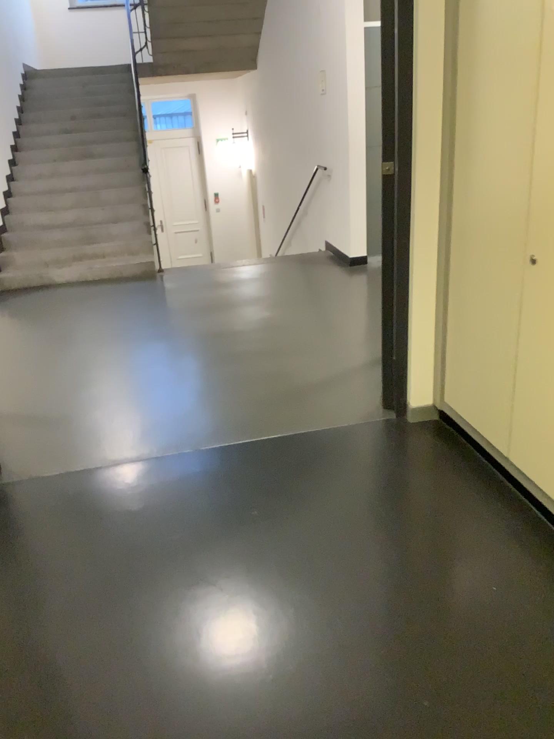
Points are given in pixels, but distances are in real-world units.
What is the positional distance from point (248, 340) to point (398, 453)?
1.79 m

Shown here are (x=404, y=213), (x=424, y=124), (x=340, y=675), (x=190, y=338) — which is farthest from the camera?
(x=190, y=338)

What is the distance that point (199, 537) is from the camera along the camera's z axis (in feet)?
7.62

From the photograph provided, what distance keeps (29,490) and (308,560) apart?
1342mm

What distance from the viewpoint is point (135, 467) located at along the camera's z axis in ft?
9.31

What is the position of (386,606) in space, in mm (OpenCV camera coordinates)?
(346, 763, 1925)

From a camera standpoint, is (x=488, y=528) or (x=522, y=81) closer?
(x=522, y=81)

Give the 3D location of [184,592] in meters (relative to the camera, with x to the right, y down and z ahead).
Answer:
(-0.30, 0.77, 2.05)

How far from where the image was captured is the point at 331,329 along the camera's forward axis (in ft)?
14.4

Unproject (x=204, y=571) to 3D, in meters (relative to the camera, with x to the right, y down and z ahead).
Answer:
(-0.25, 0.73, 2.14)

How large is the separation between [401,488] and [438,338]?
0.75 meters

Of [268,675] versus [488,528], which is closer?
[268,675]

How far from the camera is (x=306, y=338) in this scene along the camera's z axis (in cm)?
427

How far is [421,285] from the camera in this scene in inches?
108

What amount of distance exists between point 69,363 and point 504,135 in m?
3.09

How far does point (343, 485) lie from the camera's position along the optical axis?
2.57 m

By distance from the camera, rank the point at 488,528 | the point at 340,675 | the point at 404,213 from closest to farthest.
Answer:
the point at 340,675 < the point at 488,528 < the point at 404,213

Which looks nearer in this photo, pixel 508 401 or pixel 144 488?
pixel 508 401

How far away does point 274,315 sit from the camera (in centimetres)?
480

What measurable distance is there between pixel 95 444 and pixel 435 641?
192 cm

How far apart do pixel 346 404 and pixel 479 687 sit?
178 cm

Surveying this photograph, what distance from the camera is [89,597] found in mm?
2062

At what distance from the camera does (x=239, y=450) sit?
9.61 feet
